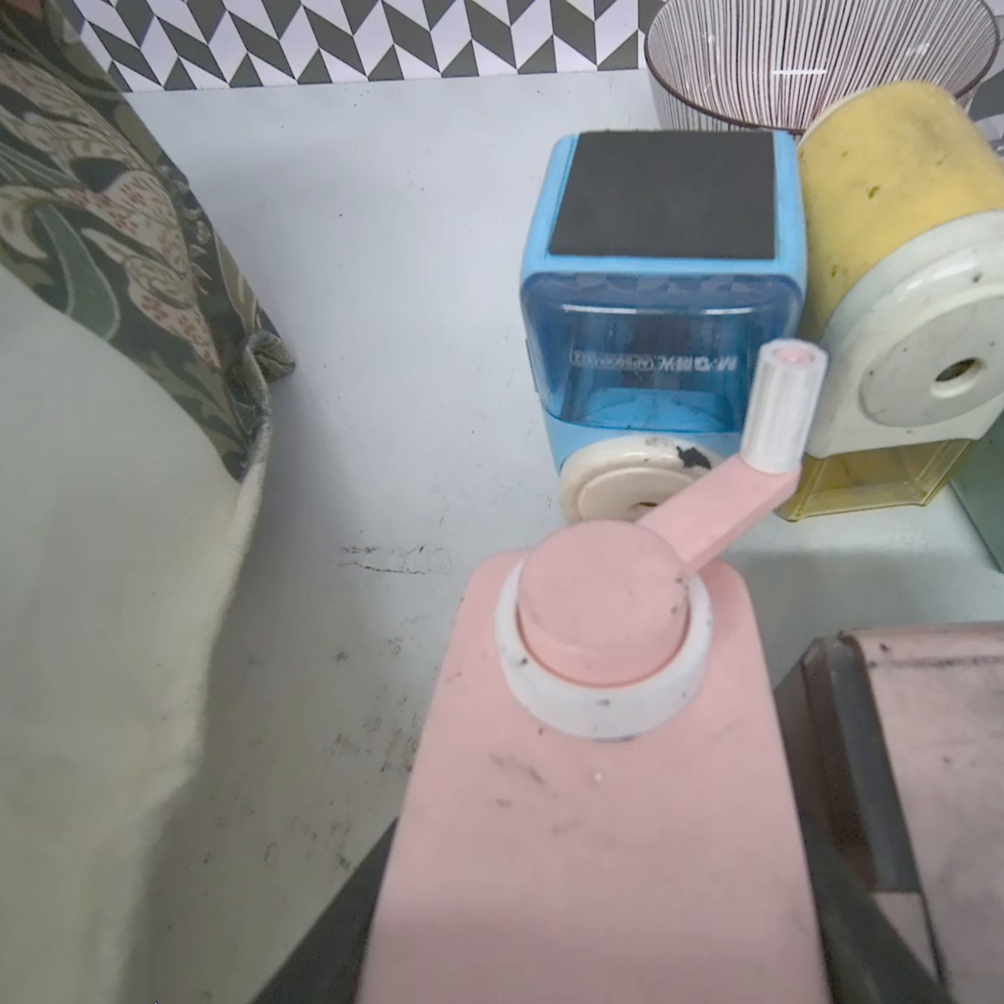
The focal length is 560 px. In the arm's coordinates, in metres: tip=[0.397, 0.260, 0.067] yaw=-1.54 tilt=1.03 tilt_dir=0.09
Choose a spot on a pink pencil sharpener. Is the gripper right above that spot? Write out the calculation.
Pink pencil sharpener: at (590, 783)
Spot straight below the gripper: (565, 834)
Gap right in the image ≈ 0.005 m
Gap up in the image ≈ 0.003 m
Image right, in the arm's axes = (cos(yaw), sin(yaw)) = (cos(-1.54), sin(-1.54)) = (0.031, -1.000)
Image up, in the arm's axes = (-sin(yaw), cos(yaw)) = (1.000, 0.031)
Move = gap right × image right + gap up × image up = 0.005 × (0.031, -1.000) + 0.003 × (1.000, 0.031) = (0.003, -0.005) m
Target = tip + move = (0.397, 0.260) + (0.003, -0.005) = (0.400, 0.255) m
Length of the move = √(0.003² + (-0.005)²) = 0.006 m
Lined up (within 0.02 m)? 0.006 < 0.02, so yes
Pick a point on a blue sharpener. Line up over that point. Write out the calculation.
Blue sharpener: at (658, 287)
Spot straight below the gripper: (565, 834)
Gap right in the image ≈ 0.023 m
Gap up in the image ≈ 0.087 m
Image right, in the arm's axes = (cos(yaw), sin(yaw)) = (cos(-1.54), sin(-1.54)) = (0.031, -1.000)
Image up, in the arm's axes = (-sin(yaw), cos(yaw)) = (1.000, 0.031)
Move = gap right × image right + gap up × image up = 0.023 × (0.031, -1.000) + 0.087 × (1.000, 0.031) = (0.088, -0.020) m
Target = tip + move = (0.397, 0.260) + (0.088, -0.020) = (0.485, 0.240) m
Length of the move = √(0.088² + (-0.020)²) = 0.090 m
Already lined up (within 0.02 m)? 0.090 ≥ 0.02, so no
